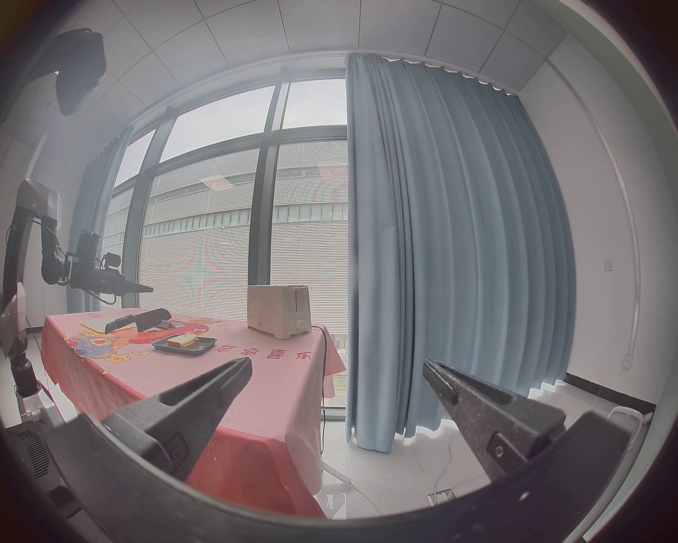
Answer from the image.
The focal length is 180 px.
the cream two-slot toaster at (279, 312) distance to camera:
53 centimetres
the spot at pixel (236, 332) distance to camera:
56 centimetres
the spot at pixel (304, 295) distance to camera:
59 centimetres
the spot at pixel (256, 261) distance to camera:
103 centimetres
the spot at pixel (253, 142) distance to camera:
114 centimetres
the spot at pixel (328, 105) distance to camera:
117 centimetres
